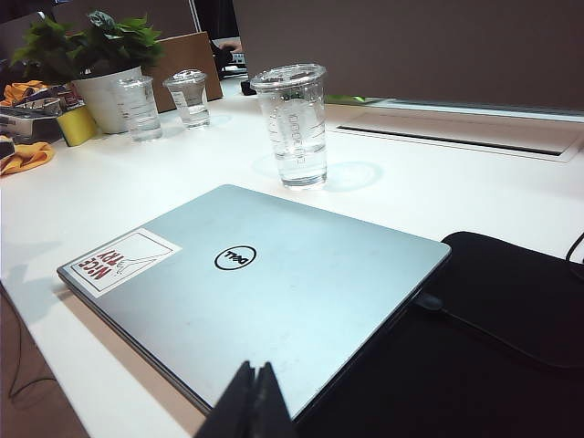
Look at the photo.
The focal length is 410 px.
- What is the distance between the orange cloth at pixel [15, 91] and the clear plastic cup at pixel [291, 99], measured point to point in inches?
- roughly 38.5 in
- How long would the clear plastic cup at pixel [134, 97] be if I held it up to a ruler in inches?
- roughly 5.0 in
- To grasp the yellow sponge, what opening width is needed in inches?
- roughly 3.0 in
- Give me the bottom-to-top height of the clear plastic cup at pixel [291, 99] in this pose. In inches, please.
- roughly 5.7 in
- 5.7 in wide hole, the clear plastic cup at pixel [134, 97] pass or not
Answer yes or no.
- yes
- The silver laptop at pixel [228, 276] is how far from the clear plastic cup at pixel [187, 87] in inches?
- roughly 24.9 in
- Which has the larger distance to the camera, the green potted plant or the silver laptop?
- the green potted plant
